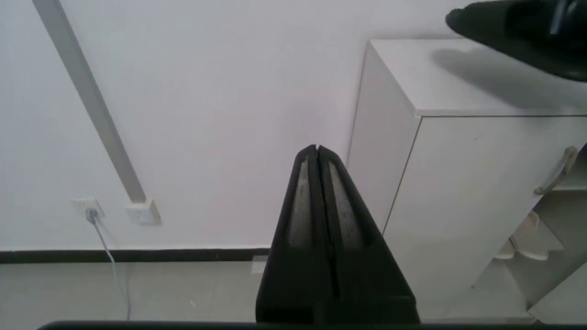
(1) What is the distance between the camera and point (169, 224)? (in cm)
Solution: ~94.7 centimeters
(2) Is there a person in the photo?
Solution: No, there is no person in view.
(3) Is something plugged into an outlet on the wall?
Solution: Yes, a white cord
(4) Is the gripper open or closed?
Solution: Closed
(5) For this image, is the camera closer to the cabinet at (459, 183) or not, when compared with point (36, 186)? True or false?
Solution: true
